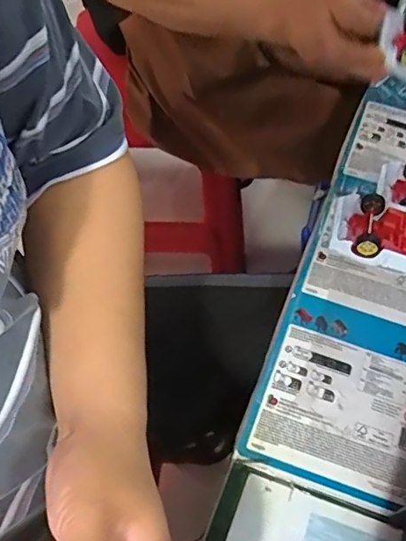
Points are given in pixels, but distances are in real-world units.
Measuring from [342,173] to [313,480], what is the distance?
294 mm

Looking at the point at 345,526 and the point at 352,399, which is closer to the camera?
the point at 345,526

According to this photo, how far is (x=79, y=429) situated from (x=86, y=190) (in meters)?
0.17

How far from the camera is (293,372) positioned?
1.231 feet

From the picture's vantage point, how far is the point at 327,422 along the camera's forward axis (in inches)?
13.82

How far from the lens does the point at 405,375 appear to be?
37.1 centimetres

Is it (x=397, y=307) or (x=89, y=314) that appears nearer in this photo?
(x=89, y=314)

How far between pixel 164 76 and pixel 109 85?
0.48 m

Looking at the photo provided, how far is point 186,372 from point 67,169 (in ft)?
0.88

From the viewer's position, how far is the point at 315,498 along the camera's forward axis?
0.32 metres

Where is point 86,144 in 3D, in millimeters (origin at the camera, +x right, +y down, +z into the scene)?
(-79, -84, 369)

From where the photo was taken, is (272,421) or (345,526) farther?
(272,421)

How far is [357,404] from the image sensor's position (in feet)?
1.17

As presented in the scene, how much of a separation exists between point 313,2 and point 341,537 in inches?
18.17

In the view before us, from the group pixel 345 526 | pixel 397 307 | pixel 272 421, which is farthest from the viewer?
pixel 397 307

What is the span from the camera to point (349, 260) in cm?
42.1

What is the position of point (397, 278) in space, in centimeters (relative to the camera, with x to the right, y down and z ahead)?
(16.8, 0.9, 41.5)

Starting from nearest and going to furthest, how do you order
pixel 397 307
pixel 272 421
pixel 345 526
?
pixel 345 526 → pixel 272 421 → pixel 397 307

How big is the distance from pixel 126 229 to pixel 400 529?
11.29 inches

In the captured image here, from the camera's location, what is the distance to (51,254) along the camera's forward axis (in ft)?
1.15

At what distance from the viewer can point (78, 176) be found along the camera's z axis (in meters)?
0.37

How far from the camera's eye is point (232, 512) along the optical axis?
32.2 cm

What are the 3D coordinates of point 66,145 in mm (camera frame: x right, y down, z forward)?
(-90, -81, 358)
